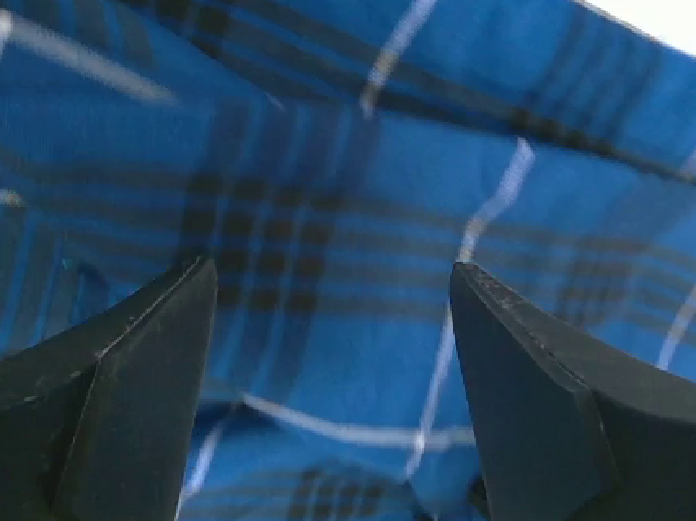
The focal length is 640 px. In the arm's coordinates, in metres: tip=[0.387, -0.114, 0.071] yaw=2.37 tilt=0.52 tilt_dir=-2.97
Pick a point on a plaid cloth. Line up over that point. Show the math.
Plaid cloth: at (132, 43)
Going straight down, the gripper lands at: (289, 206)
Error right in the image ~ -0.037 m
Error up in the image ~ 0.048 m
Image right, in the arm's axes = (cos(yaw), sin(yaw)) = (cos(2.37), sin(2.37)) = (-0.717, 0.697)
Image up, in the arm's axes = (-sin(yaw), cos(yaw)) = (-0.697, -0.717)
Move = error right * image right + error up * image up = -0.037 * (-0.717, 0.697) + 0.048 * (-0.697, -0.717) = (-0.007, -0.060) m
Goal = tip + move = (0.387, -0.114) + (-0.007, -0.060) = (0.380, -0.174) m
Distance to move = sqrt((-0.007)**2 + (-0.060)**2) = 0.060 m
Lined up already (within 0.02 m)? 0.060 >= 0.02, so no
